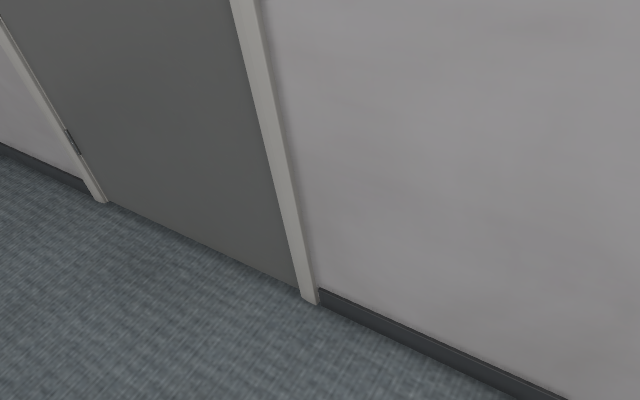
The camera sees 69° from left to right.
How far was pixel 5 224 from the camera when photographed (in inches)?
61.01

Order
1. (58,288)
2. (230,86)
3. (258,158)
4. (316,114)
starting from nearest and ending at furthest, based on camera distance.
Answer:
(316,114)
(230,86)
(258,158)
(58,288)

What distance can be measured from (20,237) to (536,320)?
1.50 metres

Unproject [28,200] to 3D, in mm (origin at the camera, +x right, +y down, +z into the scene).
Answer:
(-1012, 2, 1629)

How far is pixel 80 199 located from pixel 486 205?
1399mm

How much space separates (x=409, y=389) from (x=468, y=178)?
0.54 meters

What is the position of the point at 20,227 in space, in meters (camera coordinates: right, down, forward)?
(-0.976, 0.090, 1.530)

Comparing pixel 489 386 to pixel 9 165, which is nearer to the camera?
pixel 489 386

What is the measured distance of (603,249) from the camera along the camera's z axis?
0.63m

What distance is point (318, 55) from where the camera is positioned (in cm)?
68.1

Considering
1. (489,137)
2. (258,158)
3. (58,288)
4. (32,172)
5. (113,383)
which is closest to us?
(489,137)

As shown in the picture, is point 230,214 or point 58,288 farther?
point 58,288

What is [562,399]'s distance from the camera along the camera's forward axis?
88.2cm

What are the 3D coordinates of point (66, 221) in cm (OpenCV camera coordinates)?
(-82.4, 7.0, 152.5)

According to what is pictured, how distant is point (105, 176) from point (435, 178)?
1.11 metres

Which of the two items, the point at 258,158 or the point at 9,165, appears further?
the point at 9,165

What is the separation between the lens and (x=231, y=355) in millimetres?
1106

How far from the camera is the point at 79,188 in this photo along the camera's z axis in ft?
5.29

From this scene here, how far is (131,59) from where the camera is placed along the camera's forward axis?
955 millimetres

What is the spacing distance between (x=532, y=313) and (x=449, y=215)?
22.7 cm

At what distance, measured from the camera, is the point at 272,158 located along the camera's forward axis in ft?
2.90

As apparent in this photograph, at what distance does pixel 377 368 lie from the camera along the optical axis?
104.1 centimetres

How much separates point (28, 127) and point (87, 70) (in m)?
0.61
